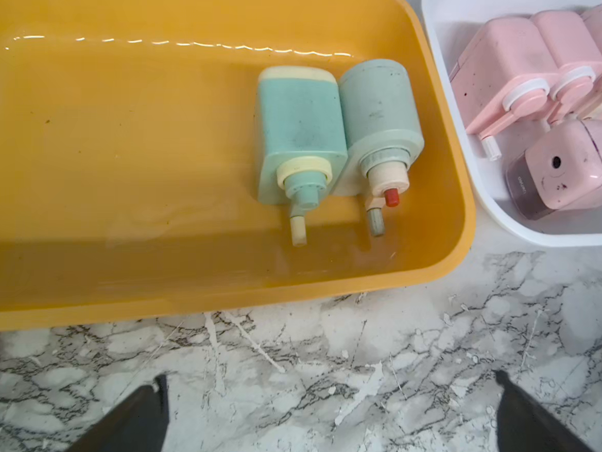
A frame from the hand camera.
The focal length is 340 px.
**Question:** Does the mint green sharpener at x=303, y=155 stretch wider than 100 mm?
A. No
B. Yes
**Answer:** A. No

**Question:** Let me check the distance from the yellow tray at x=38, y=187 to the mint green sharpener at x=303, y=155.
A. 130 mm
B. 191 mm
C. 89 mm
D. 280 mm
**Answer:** B. 191 mm

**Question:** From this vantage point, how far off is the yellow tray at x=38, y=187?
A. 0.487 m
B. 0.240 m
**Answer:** B. 0.240 m

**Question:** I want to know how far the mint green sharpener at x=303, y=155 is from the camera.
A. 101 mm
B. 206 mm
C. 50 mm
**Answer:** B. 206 mm

